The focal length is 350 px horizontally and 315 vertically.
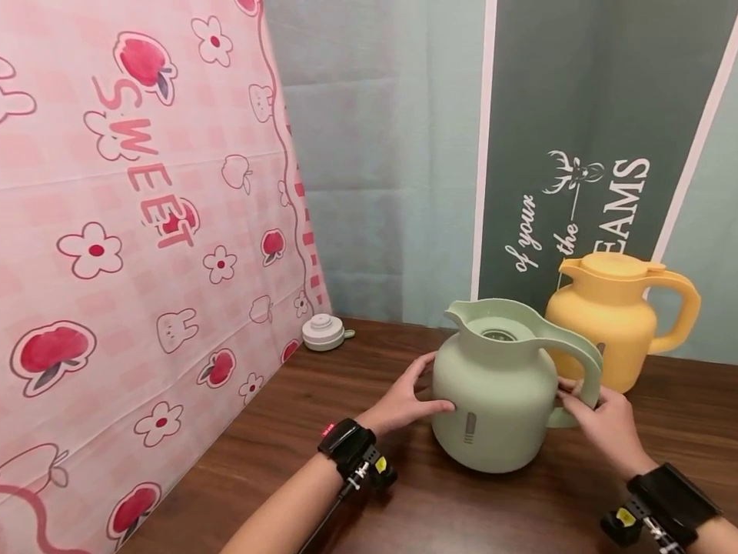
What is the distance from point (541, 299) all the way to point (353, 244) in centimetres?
41.0

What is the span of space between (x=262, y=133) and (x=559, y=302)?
58.1 cm

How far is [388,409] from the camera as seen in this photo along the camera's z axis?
17.63 inches

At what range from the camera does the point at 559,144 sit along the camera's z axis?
54.5cm

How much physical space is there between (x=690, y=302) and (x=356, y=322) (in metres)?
0.618

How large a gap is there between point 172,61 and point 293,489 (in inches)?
22.47

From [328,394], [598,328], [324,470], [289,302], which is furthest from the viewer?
[289,302]

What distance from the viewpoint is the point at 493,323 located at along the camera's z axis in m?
0.455

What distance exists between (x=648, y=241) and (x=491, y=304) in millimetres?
364

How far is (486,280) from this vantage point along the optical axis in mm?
718

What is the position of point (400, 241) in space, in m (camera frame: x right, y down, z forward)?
(0.066, -0.081, 0.726)

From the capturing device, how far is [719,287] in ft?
1.818

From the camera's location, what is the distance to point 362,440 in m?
0.426

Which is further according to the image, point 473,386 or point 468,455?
point 468,455

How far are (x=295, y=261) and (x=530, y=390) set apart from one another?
0.516 meters

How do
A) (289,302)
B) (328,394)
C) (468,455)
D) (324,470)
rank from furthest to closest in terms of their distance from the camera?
(289,302), (328,394), (468,455), (324,470)

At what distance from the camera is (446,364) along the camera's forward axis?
0.439 m

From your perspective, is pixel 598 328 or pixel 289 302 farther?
pixel 289 302

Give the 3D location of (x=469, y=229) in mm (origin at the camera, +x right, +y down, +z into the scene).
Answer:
(197, -103, 678)

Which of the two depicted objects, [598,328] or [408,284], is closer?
[598,328]

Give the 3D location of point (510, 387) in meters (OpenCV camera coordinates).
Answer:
(0.162, 0.140, 0.394)

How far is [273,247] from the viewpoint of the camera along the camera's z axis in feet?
2.177

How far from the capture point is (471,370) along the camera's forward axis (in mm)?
412
